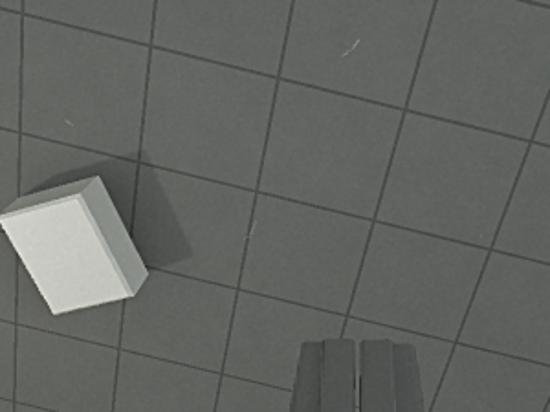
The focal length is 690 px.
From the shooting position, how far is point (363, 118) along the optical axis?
0.812ft

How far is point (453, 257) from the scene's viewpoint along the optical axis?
26.6 cm

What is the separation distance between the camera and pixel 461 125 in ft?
0.793

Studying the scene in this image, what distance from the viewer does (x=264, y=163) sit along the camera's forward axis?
0.865 feet

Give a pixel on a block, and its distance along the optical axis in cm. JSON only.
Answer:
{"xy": [74, 246], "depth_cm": 27.4}

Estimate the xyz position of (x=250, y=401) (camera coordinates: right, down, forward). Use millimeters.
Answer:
(-10, 89, 320)

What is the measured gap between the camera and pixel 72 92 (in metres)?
0.265

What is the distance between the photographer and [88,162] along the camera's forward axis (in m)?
0.278

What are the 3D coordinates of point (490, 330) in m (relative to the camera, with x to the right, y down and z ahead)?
(0.089, 0.051, 0.279)

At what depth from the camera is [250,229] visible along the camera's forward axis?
278 millimetres

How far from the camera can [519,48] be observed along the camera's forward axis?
0.739 feet
